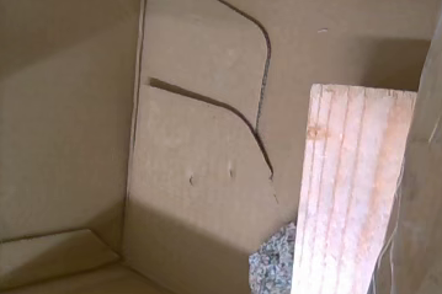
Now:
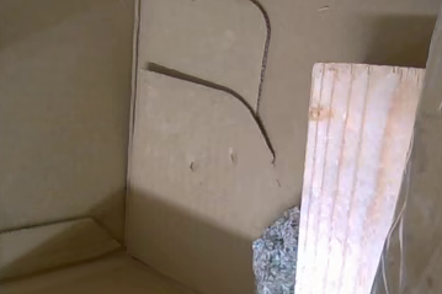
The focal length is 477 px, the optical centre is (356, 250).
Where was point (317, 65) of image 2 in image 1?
[315, 86]
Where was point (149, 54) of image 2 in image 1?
[152, 70]
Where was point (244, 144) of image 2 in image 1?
[243, 160]
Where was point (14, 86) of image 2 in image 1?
[18, 100]
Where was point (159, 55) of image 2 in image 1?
[162, 72]
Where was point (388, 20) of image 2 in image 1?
[385, 43]
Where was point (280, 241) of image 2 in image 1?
[275, 256]
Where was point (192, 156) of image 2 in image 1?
[192, 171]
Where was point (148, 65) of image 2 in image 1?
[150, 81]
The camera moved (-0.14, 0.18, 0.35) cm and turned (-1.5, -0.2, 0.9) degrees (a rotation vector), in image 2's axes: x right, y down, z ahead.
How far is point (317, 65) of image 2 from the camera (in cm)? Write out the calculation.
Same point in image 1: (315, 86)
Lens distortion: small
Without the rotation = (315, 86) rotated by (1.5, 0.2, -0.9) degrees = (314, 73)
Disparity in y = 73 - 65 = 8 px, too small to triangulate
Depth by eye ≈ 17.7 cm
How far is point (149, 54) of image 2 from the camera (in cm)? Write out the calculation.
Same point in image 1: (152, 70)
Lens distortion: small
Without the rotation = (152, 70) rotated by (1.5, 0.2, -0.9) degrees = (149, 59)
Disparity in y = 59 - 54 = 5 px, too small to triangulate
Depth by eye ≈ 27.0 cm
